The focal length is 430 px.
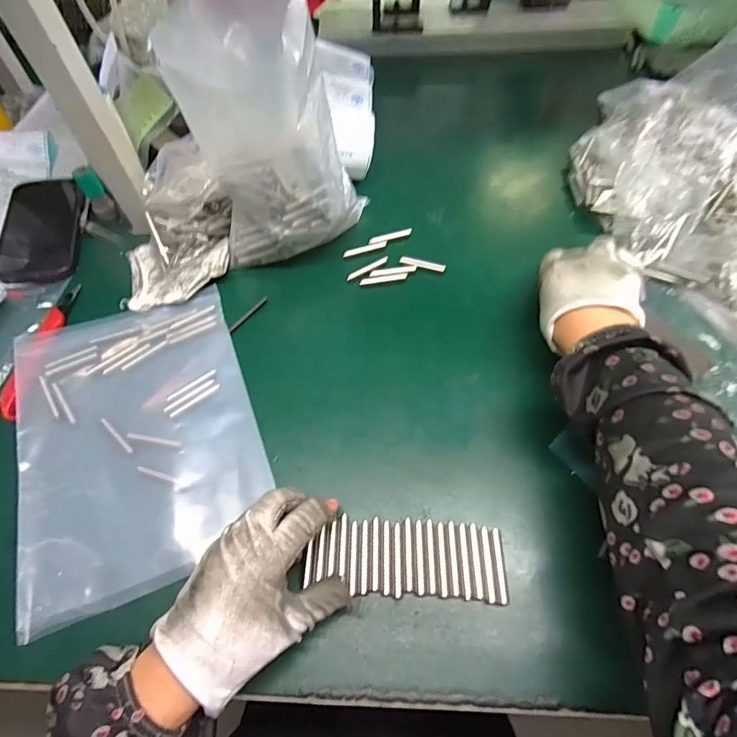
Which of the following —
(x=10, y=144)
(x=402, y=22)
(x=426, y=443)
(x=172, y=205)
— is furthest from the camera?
(x=402, y=22)

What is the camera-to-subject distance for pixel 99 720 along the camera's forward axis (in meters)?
0.221

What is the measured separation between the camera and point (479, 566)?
11.92 inches

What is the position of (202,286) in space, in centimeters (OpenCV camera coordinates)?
(-17.2, -8.4, 44.3)

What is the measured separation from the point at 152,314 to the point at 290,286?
0.466 feet

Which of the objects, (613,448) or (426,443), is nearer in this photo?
(613,448)

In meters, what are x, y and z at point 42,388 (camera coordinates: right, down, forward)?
(-0.296, 0.019, 0.384)

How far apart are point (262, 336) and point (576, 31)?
0.729 m

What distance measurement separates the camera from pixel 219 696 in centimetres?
23.8

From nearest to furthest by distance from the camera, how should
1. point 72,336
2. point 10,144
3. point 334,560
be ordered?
point 334,560 < point 72,336 < point 10,144

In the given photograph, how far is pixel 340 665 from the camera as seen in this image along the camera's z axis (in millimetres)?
278

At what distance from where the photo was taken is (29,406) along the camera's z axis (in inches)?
14.88

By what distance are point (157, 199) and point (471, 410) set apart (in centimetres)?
39.2

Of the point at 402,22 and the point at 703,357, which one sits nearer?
the point at 703,357

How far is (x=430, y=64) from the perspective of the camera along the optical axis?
70.5 centimetres

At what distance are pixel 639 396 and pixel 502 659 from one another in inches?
7.39

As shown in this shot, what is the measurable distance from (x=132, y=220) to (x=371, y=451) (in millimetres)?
388

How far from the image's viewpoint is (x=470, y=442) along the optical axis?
0.356 meters

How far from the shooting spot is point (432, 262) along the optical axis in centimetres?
46.0

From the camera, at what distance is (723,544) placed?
197 mm

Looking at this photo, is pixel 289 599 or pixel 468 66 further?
pixel 468 66

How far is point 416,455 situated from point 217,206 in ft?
1.146

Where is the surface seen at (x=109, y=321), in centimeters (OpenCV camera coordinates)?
(-26.3, -4.7, 43.1)
